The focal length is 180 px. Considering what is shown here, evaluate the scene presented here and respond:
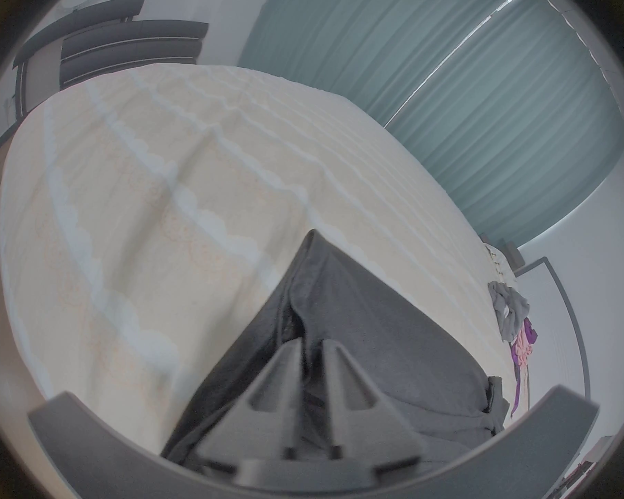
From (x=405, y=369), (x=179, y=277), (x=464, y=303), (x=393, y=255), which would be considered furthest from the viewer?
(x=464, y=303)

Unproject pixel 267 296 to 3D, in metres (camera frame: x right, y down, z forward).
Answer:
(-0.028, 0.029, 0.108)

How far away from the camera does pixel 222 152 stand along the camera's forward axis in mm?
146

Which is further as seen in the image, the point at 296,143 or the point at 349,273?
the point at 296,143

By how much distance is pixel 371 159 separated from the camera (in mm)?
364

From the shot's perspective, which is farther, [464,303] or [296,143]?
[464,303]

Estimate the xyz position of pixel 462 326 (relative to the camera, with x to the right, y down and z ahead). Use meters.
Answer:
(0.249, 0.127, 0.223)

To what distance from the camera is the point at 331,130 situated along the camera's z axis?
0.340 metres

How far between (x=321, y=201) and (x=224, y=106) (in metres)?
0.194

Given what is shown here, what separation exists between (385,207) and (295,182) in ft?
0.520

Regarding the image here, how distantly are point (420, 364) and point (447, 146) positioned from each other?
1.581 metres

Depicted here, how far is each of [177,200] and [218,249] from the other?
0.160 feet

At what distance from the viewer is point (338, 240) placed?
0.165 meters

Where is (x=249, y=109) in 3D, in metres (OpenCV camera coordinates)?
(-0.093, -0.209, 0.217)

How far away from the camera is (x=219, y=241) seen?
0.360 feet

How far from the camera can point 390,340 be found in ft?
0.439

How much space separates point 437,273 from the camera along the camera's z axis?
0.252 meters

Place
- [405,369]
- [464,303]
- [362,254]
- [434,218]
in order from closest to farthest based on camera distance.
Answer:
[405,369] → [362,254] → [464,303] → [434,218]

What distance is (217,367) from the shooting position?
2.86 inches

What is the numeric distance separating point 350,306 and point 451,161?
5.282ft

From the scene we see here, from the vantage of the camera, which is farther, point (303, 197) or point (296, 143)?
point (296, 143)

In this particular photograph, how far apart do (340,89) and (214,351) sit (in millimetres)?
1706

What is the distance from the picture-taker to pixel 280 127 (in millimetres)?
229
